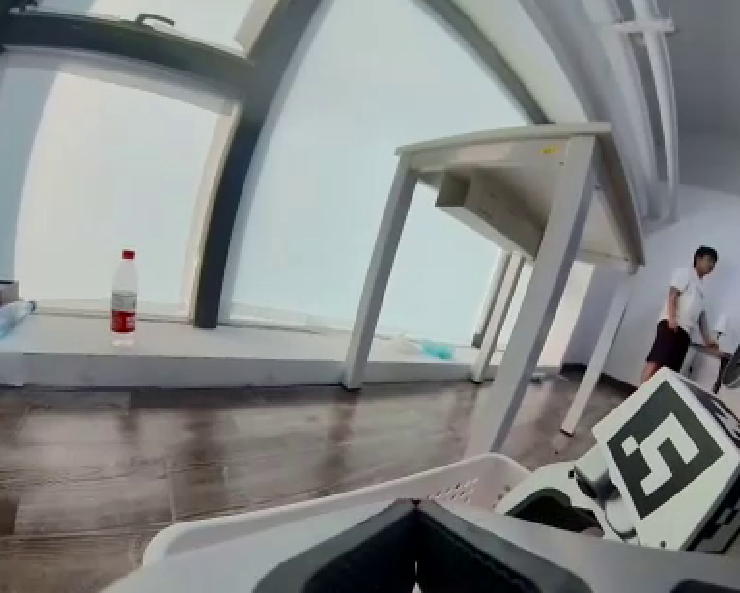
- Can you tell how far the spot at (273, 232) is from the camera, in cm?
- 109.2 cm or so.
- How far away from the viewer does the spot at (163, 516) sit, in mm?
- Around 301 mm.
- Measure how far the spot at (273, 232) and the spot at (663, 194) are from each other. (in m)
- 3.353 m
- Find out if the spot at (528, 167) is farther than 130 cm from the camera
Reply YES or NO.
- NO.
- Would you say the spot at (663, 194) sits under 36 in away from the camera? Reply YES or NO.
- NO.
